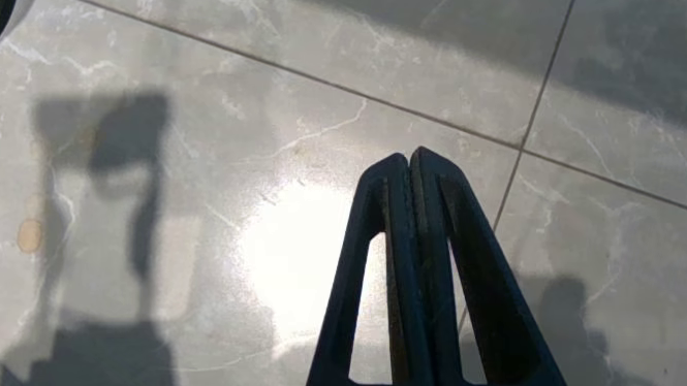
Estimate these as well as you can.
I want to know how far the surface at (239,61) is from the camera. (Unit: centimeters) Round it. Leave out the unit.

66

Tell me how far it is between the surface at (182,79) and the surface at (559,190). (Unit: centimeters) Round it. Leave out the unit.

38

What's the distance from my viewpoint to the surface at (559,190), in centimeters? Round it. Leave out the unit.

62

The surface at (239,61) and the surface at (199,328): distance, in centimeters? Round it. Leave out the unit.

26

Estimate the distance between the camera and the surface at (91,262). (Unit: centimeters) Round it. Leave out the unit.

65

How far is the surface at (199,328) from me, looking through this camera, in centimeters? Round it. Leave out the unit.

64

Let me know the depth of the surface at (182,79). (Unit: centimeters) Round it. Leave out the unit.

67

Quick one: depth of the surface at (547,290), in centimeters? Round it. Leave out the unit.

61

